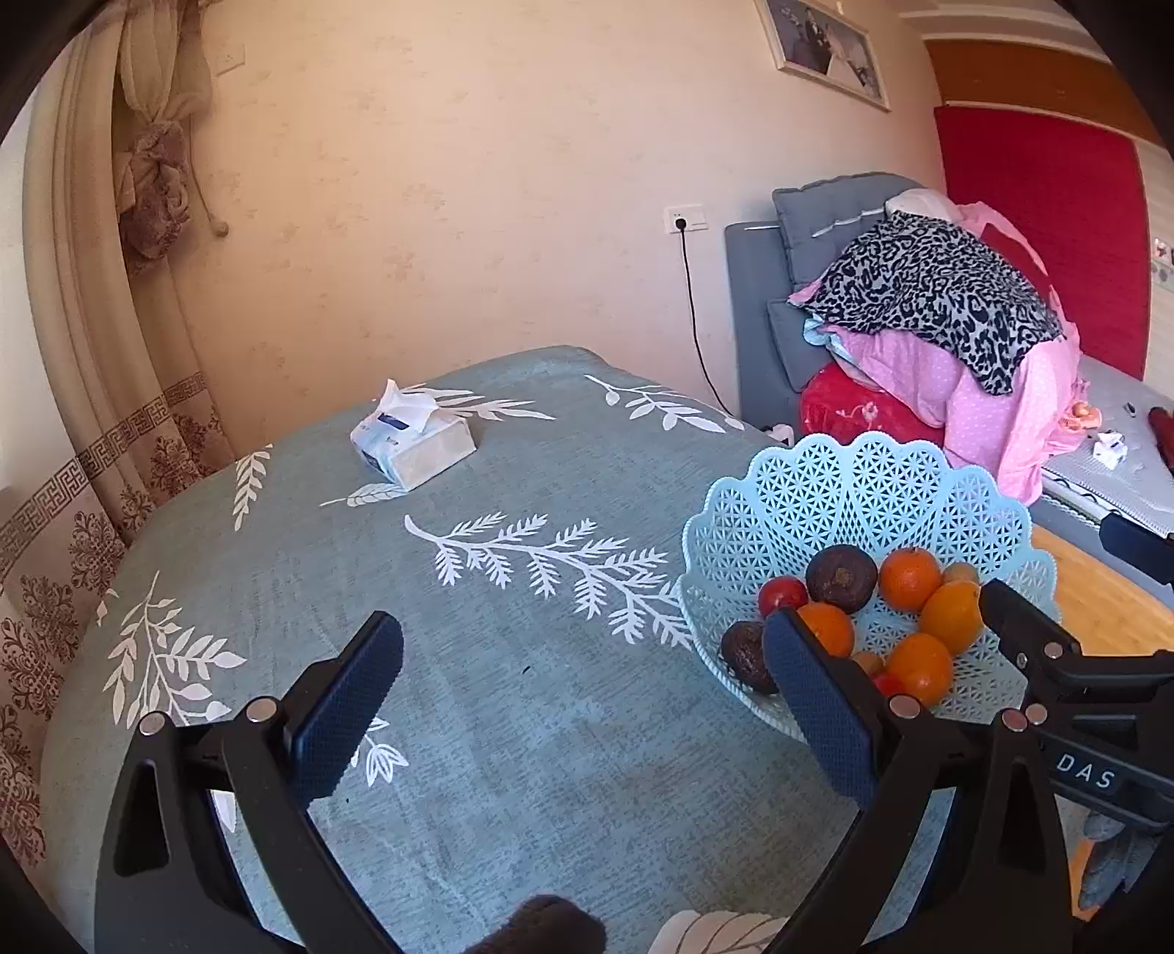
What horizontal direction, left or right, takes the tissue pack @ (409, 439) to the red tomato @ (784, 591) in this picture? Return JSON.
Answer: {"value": "right"}
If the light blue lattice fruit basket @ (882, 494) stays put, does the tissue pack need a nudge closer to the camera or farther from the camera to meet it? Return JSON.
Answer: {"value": "closer"}
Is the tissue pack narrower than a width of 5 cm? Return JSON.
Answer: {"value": false}
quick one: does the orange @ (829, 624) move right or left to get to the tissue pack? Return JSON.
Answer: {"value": "left"}
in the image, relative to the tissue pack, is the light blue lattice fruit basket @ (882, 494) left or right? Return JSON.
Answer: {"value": "right"}
